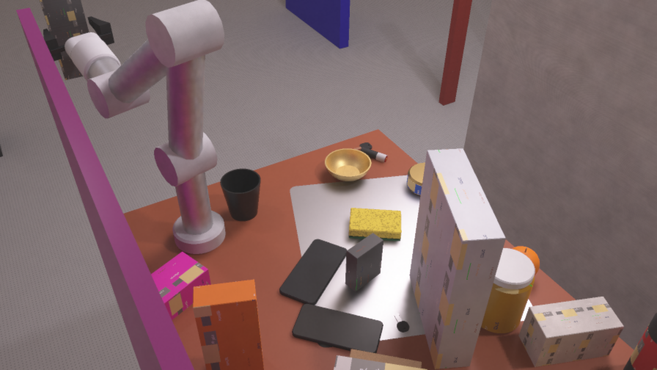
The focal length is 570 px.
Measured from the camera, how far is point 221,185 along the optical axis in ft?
3.761

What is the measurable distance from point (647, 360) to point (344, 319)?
466 millimetres

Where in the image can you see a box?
(453,257)

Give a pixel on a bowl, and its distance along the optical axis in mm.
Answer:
(347, 164), 1334 mm

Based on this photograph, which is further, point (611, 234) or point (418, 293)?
point (611, 234)

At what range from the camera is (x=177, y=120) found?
0.918m

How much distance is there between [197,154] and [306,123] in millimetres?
1784

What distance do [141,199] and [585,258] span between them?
166.0 centimetres

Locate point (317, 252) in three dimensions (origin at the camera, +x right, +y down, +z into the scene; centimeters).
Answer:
(-2.1, 13.0, 111.1)

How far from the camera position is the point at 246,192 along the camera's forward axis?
112.9 cm

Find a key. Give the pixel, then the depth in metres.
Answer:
[401, 324], 0.987 metres

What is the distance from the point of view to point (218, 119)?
2.783 meters

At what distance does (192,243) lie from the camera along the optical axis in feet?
3.590

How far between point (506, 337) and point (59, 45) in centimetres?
102.8

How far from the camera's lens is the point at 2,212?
225.1 cm

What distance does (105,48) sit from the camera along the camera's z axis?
109.2 centimetres

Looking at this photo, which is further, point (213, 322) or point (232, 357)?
point (232, 357)

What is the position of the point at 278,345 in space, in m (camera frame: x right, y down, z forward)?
(-0.084, 0.266, 0.956)

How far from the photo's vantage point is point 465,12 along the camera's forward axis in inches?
102.80

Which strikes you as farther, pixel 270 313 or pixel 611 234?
pixel 611 234
